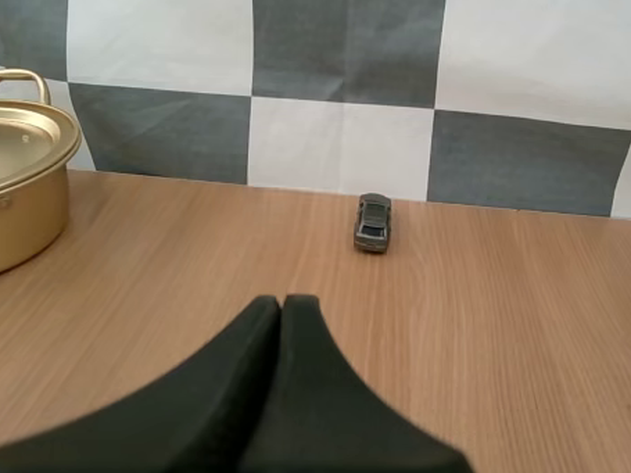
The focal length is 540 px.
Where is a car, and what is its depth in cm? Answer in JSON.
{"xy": [375, 207], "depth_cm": 41.3}
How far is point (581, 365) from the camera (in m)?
0.308
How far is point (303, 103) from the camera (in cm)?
46.3
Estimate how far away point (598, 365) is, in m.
0.309
